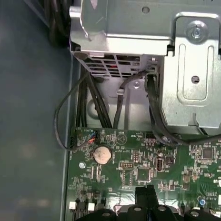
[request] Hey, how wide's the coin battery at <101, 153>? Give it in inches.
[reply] 0.8 in.
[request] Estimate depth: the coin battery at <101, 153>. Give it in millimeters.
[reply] 216 mm.
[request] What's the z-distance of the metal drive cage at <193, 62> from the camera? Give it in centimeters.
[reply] 14.2 cm.
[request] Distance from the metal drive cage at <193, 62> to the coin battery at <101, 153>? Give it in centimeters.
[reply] 13.8 cm.
